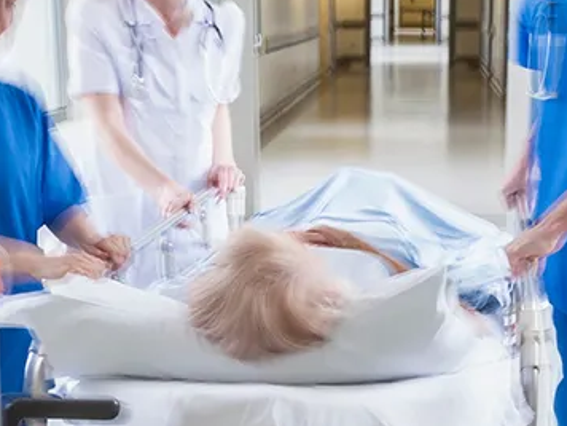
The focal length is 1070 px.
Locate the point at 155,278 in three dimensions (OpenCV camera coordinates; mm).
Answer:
(-269, 138, 2273)

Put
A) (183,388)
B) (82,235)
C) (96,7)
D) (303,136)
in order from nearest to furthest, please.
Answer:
(183,388) < (82,235) < (96,7) < (303,136)

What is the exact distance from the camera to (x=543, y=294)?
6.49 ft

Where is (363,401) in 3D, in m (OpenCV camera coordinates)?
(0.10, 0.22, 1.27)

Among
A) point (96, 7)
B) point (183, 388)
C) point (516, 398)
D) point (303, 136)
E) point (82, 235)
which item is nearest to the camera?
point (183, 388)

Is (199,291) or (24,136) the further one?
(24,136)

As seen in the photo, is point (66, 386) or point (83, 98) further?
point (83, 98)

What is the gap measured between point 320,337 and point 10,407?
390 mm

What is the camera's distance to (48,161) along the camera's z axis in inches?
71.0

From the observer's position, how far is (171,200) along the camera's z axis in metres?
2.26

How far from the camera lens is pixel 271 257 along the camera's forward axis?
1.44 meters

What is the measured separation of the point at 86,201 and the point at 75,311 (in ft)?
2.31

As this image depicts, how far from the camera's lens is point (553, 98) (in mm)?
1918

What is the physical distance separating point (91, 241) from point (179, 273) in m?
0.40

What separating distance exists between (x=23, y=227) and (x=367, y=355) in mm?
680

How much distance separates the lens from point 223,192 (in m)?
2.40

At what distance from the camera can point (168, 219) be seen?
2038 millimetres

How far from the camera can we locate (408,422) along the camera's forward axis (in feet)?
4.20

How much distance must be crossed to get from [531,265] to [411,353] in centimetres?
41

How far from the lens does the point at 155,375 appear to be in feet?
4.46

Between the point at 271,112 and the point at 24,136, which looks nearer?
the point at 24,136

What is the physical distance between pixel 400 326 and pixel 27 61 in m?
3.71

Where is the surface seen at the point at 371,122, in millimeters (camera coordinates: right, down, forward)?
(805, -824, 9636)
